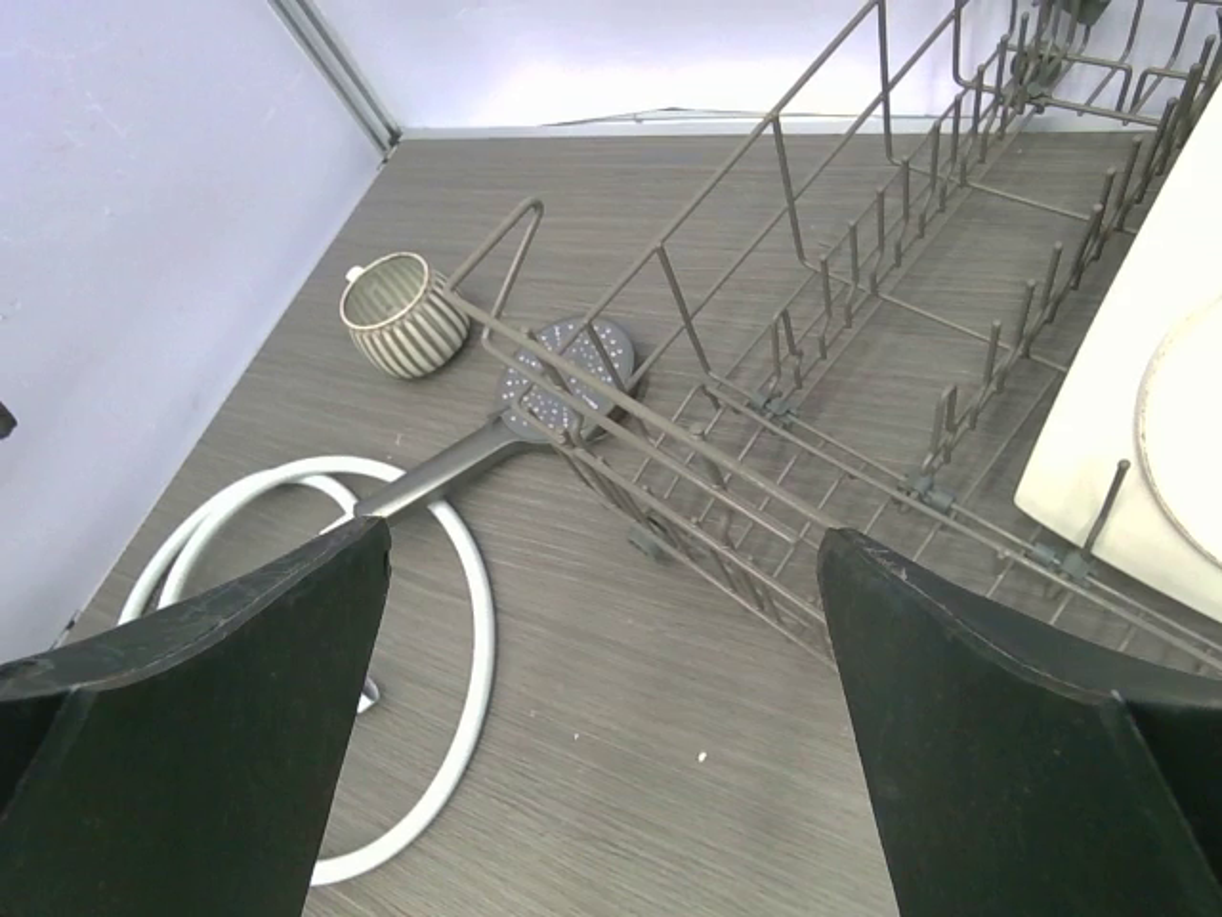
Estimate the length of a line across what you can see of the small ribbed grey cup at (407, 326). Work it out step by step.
Physical span ≈ 11.4 cm
Endpoints: (362, 265), (439, 368)
Span in pixels = √((439 - 362)² + (368 - 265)²) = 129 px
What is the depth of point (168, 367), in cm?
76.9
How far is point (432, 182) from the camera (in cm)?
81.5
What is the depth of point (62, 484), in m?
0.70
